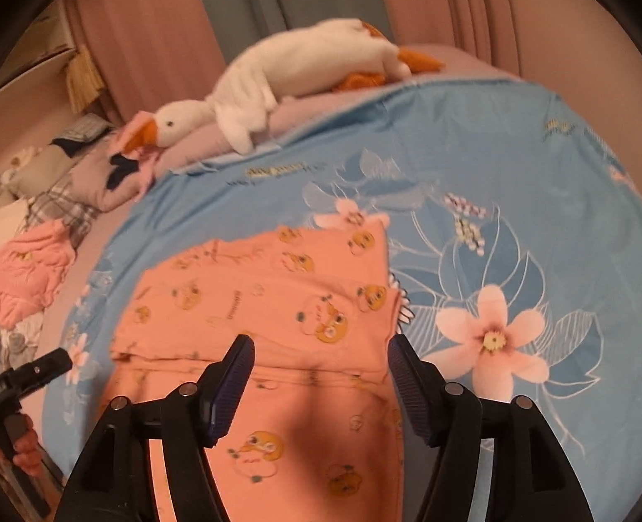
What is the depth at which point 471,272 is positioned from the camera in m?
0.210

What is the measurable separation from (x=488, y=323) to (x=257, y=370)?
198 millimetres

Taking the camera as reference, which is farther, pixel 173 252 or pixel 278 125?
pixel 278 125

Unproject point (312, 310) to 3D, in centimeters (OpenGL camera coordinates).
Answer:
(-0.8, -4.4, -22.6)

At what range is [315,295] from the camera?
234 millimetres

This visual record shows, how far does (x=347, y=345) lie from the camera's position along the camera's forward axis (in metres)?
0.195

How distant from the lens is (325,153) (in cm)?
43.4

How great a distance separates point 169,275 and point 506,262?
0.417m

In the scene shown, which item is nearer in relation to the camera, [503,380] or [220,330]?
[503,380]

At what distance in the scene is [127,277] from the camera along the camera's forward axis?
36.3cm

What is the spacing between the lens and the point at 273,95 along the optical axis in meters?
0.534

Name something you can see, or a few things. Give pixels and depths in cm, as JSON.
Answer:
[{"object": "shirt", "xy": [263, 304], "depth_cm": 24.2}]

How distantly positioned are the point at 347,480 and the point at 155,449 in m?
0.187

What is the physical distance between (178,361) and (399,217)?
28.8 cm

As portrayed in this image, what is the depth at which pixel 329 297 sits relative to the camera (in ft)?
0.751

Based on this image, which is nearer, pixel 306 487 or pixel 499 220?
pixel 306 487

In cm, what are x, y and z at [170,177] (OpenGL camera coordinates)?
(-39.9, 22.5, -57.6)

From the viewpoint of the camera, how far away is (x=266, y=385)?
0.617 ft
